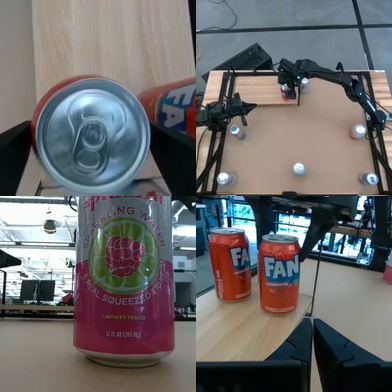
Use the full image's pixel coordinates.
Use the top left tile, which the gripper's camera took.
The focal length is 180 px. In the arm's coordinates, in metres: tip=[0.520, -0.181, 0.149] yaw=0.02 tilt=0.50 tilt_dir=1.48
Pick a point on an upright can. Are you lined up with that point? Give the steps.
Upright can: pixel (89, 133)
Where the gripper would land: (90, 128)
Offset right in the picture ≈ -0.004 m
Offset up in the picture ≈ -0.001 m
Picture right, in the arm's axes = (cos(yaw), sin(yaw)) = (cos(0.02), sin(0.02)) = (1.000, 0.020)
Picture up, in the arm's axes = (-sin(yaw), cos(yaw)) = (-0.020, 1.000)
Move = offset right × picture right + offset up × picture up = -0.004 × (1.000, 0.020) + (-0.001) × (-0.020, 1.000) = (-0.004, -0.001) m
Target = tip + move = (0.520, -0.181) + (-0.004, -0.001) = (0.516, -0.182) m
Length of the move = √((-0.004)² + (-0.001)²) = 0.004 m
Lined up (within 0.02 m)? 0.004 < 0.02, so yes
